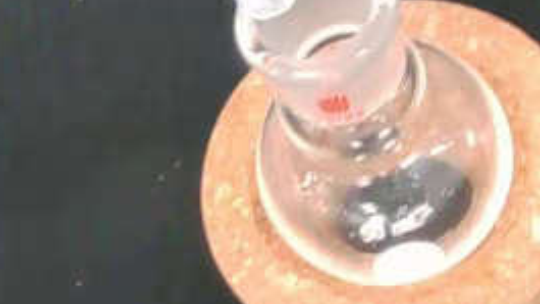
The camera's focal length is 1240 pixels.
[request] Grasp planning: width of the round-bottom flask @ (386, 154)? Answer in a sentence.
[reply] The round-bottom flask @ (386, 154) has a width of 4.5 centimetres.
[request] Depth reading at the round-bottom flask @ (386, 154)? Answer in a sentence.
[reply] The round-bottom flask @ (386, 154) sits 22.5 centimetres from the camera.
